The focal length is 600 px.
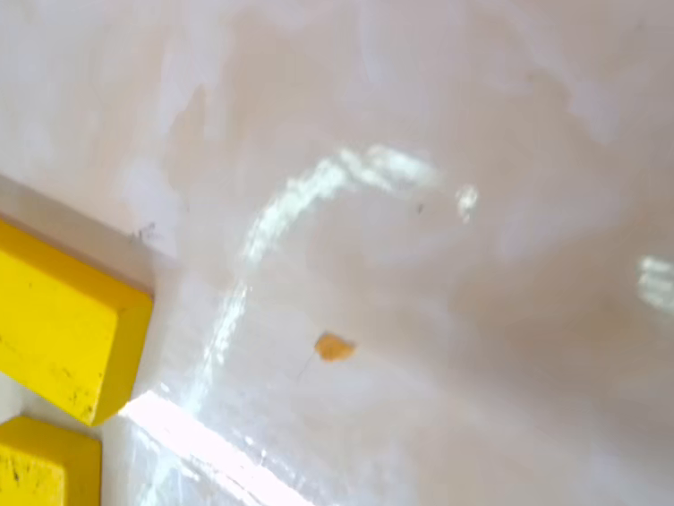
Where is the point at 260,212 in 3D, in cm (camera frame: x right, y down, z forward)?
(-1.8, -0.9, 13.6)

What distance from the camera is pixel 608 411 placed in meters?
0.124

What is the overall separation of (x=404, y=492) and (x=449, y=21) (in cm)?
9.2

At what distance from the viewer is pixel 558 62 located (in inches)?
4.71

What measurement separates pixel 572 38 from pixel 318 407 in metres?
0.086

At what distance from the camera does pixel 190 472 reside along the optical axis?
0.148 metres

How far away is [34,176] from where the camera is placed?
0.490 ft

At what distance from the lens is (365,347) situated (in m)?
0.134

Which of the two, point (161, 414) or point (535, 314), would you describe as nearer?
point (535, 314)

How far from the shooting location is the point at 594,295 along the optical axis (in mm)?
123

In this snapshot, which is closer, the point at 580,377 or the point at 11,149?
the point at 580,377

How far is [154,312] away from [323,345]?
0.043 metres

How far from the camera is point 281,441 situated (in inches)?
5.55

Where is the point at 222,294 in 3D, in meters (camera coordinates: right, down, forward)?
(-0.028, 0.009, 0.140)

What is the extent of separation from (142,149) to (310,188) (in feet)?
0.142

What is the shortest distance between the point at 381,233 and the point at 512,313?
30 millimetres

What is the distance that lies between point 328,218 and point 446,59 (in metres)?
0.038

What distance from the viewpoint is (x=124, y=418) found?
15.1cm

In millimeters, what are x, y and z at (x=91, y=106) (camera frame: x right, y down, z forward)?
(-62, -34, 143)

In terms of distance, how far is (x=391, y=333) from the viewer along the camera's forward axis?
5.21 inches

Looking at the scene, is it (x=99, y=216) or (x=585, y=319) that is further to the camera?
(x=99, y=216)
